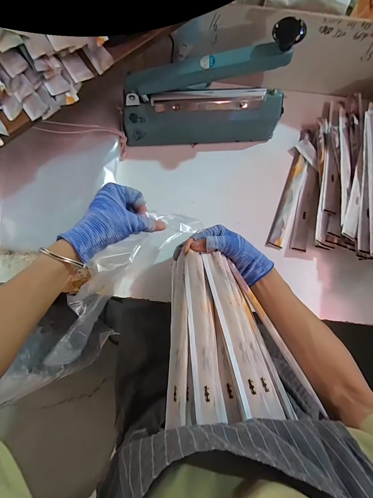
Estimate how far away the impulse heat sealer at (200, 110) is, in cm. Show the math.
Endpoints: (123, 102), (305, 35)
Actual size ≈ 34.5 cm
Apparent size = √((305 − 123)² + (102 − 35)²) = 194 px
Focal length ≈ 230 px
Distance from the camera = focal length × actual size ÷ apparent size = 230 × 34.5 ÷ 194 = 40.9 cm
